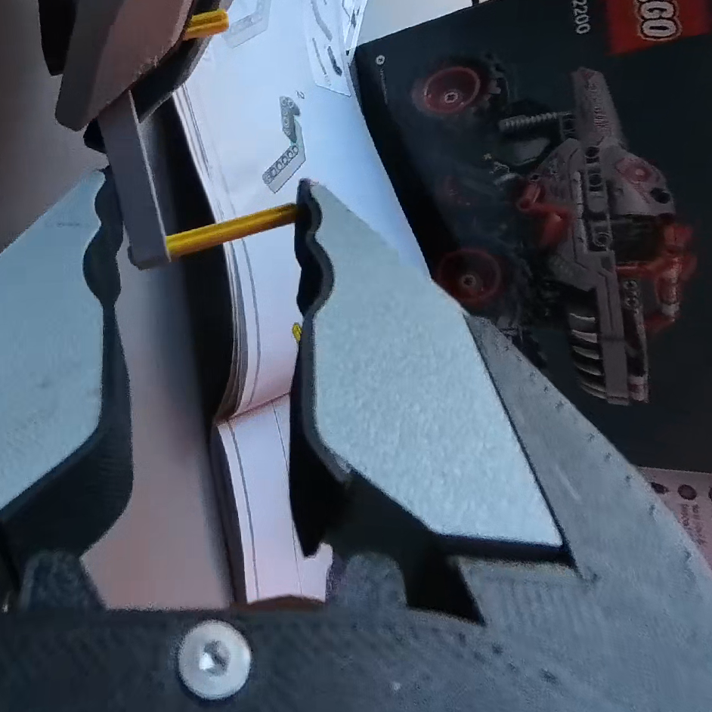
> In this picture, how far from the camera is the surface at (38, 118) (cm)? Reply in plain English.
Somewhere near 13 cm.
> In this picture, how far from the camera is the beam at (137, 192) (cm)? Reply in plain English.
Somewhere near 12 cm.
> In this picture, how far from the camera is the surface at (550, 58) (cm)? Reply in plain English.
Somewhere near 26 cm.
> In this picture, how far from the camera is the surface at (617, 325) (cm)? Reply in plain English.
Somewhere near 28 cm.
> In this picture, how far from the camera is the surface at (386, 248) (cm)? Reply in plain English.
Somewhere near 11 cm.
